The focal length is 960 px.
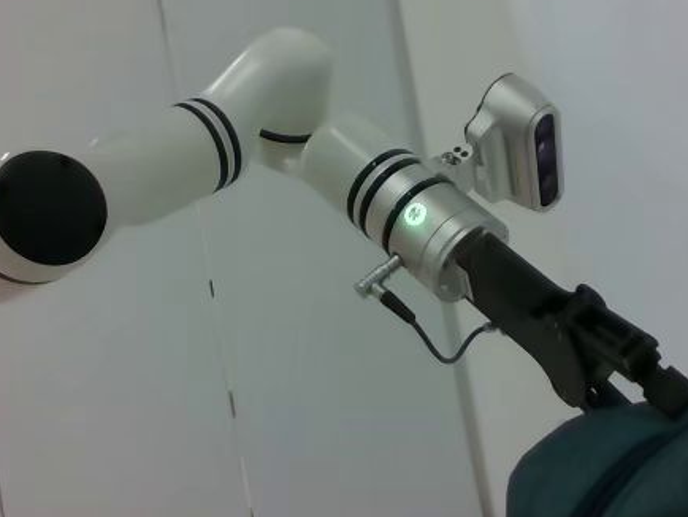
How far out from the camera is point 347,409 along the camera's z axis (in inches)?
58.61

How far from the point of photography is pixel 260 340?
1499 mm

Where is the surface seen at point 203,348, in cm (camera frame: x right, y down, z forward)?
(-22.0, 14.0, 150.0)

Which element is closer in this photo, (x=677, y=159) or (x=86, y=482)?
(x=677, y=159)

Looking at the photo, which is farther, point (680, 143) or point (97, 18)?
point (97, 18)

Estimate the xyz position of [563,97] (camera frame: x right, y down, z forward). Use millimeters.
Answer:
(232, -170, 1022)

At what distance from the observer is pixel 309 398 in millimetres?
1492

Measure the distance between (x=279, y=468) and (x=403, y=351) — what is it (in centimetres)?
26.5

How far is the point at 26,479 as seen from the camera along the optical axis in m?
1.49

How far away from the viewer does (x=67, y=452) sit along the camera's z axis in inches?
58.68

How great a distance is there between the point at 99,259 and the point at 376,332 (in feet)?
1.48

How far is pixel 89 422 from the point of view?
149.5 centimetres

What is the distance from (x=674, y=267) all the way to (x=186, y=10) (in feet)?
3.11

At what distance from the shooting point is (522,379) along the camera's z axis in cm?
126.8

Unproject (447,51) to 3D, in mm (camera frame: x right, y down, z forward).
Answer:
(140, -279, 1301)

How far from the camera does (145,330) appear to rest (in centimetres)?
150.4

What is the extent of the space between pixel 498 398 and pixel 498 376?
3.7 centimetres

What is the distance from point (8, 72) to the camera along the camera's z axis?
1.53 m

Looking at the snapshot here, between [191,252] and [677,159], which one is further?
[191,252]

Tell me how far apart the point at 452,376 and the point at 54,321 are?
628mm

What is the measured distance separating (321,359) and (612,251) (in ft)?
2.06
